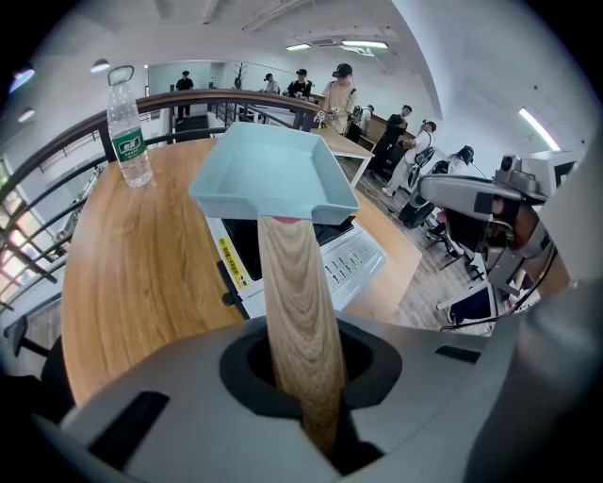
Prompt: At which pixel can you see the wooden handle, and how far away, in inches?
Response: 296,310, 2.8 in

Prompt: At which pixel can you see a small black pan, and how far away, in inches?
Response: No small black pan in view

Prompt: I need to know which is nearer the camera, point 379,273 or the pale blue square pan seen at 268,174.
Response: The pale blue square pan seen at 268,174

